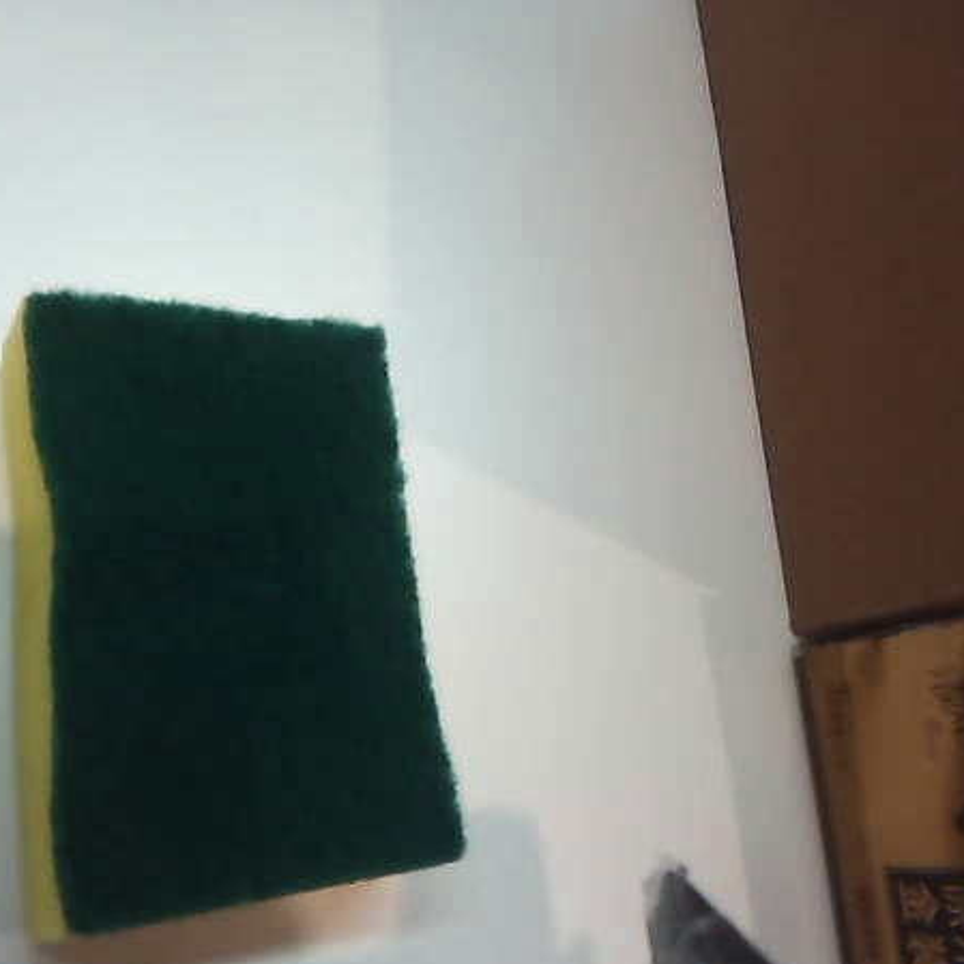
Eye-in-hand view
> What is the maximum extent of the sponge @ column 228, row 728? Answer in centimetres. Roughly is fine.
Approximately 10 cm.
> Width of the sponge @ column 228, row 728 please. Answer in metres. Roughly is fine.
Approximately 0.07 m.
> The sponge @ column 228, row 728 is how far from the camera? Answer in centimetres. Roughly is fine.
Approximately 16 cm.
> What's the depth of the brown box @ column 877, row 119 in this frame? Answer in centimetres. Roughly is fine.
Approximately 26 cm.
